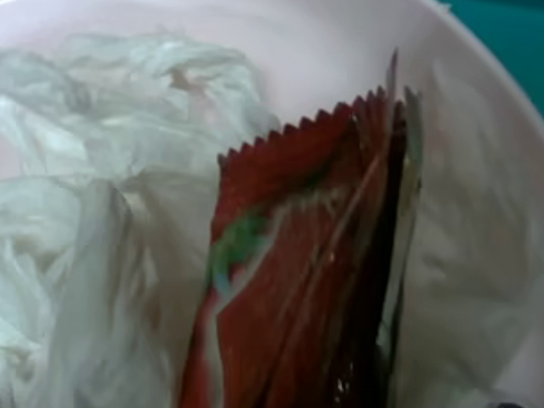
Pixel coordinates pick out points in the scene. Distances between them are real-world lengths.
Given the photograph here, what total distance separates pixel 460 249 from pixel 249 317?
3.7cm

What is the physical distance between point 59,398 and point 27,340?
0.016m

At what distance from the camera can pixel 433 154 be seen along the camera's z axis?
0.100 m

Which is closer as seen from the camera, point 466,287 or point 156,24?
point 466,287

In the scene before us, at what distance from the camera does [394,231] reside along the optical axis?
9.0 cm

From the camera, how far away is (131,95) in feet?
0.379

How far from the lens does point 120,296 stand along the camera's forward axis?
0.099 meters

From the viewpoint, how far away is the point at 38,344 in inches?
4.11

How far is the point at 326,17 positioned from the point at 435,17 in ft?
0.066

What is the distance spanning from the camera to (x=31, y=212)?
110 mm

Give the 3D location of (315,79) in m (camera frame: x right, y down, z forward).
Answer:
(0.008, -0.024, 0.112)

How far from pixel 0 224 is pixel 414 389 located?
8.2 cm

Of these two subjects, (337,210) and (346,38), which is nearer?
(337,210)

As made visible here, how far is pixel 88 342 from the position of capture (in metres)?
0.097

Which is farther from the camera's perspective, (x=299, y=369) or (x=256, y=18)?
(x=256, y=18)

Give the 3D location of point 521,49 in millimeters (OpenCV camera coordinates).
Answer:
(48, -30, 114)

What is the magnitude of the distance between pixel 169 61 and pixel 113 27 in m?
0.015

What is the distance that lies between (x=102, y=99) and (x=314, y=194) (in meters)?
0.052

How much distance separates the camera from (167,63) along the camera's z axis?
11.4cm

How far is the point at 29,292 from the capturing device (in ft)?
0.347

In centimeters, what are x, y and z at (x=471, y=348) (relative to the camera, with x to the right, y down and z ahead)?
(3.3, 2.4, 9.6)
